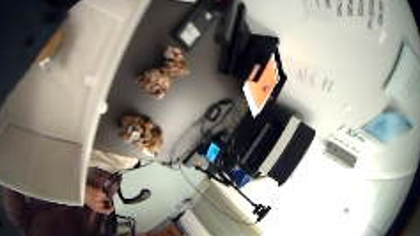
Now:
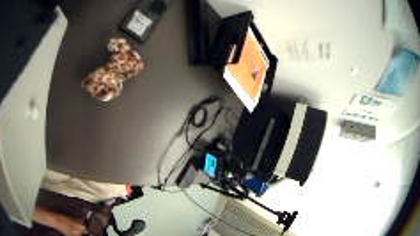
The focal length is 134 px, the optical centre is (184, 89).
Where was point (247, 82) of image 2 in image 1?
[258, 93]
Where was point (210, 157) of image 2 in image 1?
[213, 146]
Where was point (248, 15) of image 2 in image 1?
[275, 41]
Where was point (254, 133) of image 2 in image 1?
[250, 133]
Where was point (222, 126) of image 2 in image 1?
[228, 123]
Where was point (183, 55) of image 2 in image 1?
[214, 63]
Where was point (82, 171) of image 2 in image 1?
[116, 147]
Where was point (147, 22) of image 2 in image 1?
[196, 33]
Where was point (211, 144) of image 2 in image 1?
[216, 136]
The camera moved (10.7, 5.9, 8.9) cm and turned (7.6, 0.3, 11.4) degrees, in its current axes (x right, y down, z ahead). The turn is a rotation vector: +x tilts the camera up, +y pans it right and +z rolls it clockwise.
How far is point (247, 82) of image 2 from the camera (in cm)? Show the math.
Same point in image 1: (258, 93)
Lens distortion: too large to triangulate
Depth by eye ≈ 52.1 cm
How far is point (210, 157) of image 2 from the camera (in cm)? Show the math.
Same point in image 1: (213, 146)
Lens distortion: too large to triangulate
Depth by eye ≈ 53.3 cm
